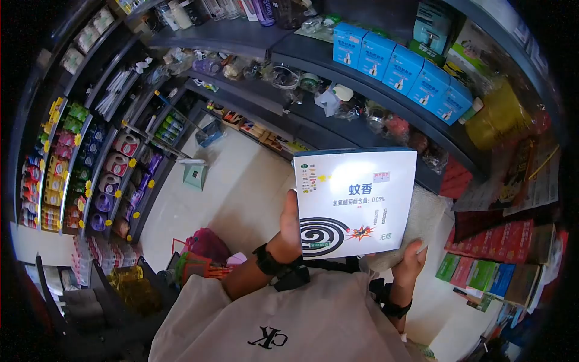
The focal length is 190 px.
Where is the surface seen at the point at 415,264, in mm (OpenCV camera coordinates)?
(183, 115, 210)

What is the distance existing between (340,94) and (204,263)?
40.29 inches

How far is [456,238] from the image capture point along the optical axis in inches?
48.71

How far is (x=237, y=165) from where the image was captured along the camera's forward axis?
1645mm

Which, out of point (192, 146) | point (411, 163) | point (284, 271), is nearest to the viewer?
point (411, 163)

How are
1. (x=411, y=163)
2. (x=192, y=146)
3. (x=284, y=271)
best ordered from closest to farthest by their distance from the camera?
1. (x=411, y=163)
2. (x=284, y=271)
3. (x=192, y=146)

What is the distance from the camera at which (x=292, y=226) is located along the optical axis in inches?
9.55

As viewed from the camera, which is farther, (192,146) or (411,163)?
(192,146)

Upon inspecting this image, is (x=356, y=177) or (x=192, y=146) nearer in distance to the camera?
(x=356, y=177)

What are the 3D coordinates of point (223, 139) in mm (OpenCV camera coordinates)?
(-605, -419, 1574)

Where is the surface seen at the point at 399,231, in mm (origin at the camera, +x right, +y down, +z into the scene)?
(151, 63, 220)

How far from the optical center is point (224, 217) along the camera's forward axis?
1.79 m

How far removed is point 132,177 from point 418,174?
229.4cm

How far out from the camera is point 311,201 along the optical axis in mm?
211

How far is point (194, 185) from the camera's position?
5.476 ft

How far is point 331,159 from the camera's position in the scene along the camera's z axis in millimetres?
192

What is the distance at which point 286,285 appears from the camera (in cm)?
29.8

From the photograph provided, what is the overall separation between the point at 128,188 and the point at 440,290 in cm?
321.5

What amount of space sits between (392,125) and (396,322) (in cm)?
54.5

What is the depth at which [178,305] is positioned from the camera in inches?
7.89

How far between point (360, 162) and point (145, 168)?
6.704 feet

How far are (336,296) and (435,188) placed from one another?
24.97 inches
